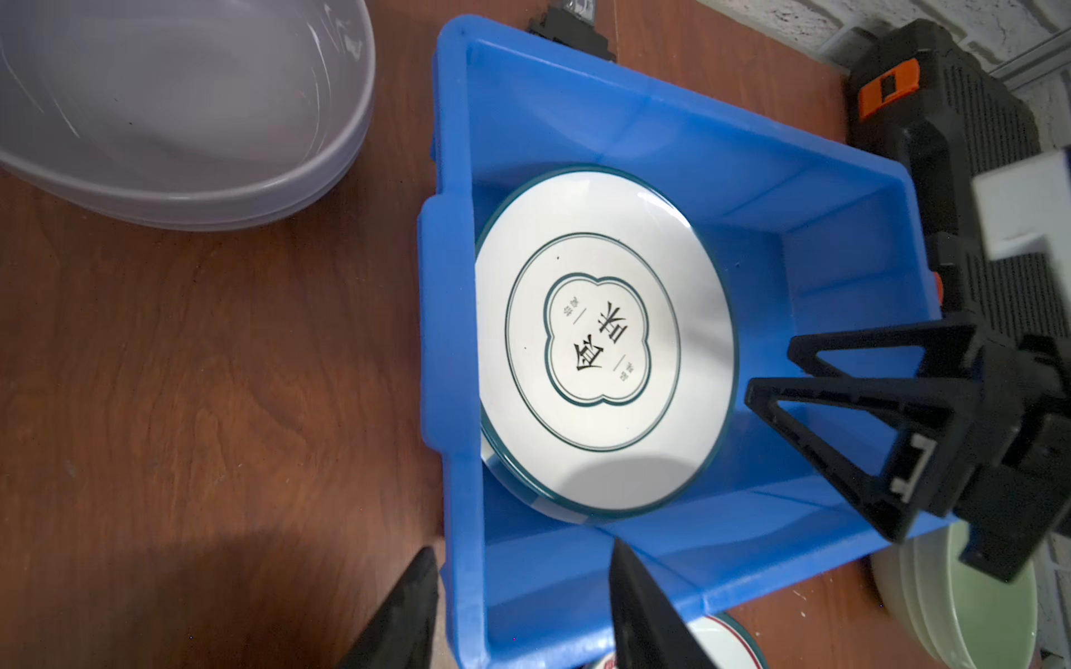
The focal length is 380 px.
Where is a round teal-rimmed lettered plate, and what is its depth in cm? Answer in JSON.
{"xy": [608, 335], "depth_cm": 24.5}
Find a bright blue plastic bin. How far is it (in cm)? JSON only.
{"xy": [801, 212], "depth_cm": 33.0}
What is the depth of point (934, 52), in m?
0.40
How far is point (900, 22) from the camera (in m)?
0.46
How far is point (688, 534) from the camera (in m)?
0.22
